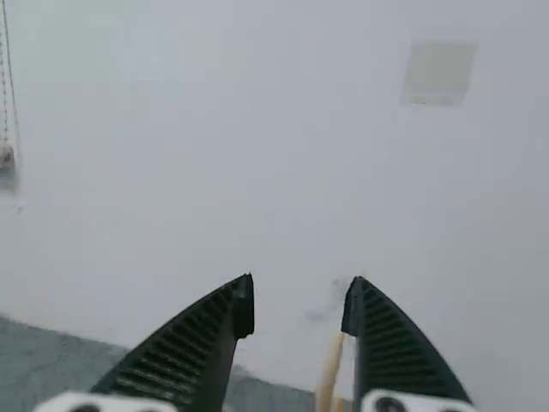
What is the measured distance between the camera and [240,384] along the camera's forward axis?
1.492 ft

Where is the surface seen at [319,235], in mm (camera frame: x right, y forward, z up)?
(38, 408, -31)

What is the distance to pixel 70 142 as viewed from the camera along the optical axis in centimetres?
46.0

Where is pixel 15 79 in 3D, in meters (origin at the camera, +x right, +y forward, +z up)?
(-0.323, 0.465, 0.153)

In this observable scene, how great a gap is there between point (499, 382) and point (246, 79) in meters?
0.399

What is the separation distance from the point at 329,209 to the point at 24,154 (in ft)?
1.264

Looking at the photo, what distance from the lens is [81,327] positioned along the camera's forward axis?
0.529 m

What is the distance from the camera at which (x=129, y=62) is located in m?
0.418

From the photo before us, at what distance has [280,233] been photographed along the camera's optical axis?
420 millimetres

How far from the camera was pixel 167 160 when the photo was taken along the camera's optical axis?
0.433 metres

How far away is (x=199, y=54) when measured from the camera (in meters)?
0.395

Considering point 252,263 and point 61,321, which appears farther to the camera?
point 61,321

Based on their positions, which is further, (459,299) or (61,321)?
(61,321)

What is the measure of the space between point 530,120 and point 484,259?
0.130m

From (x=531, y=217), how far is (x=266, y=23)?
0.989ft

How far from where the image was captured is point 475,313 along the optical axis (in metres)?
0.382

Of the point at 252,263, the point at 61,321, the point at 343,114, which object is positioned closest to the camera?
the point at 343,114

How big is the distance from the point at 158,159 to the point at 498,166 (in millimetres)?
344

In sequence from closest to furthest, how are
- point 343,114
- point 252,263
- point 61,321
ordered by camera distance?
point 343,114 → point 252,263 → point 61,321

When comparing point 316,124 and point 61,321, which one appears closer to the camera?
point 316,124

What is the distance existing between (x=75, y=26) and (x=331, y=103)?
0.977 feet

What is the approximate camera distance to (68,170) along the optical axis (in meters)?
0.470

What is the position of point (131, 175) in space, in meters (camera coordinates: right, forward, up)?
(-0.176, 0.449, 0.035)
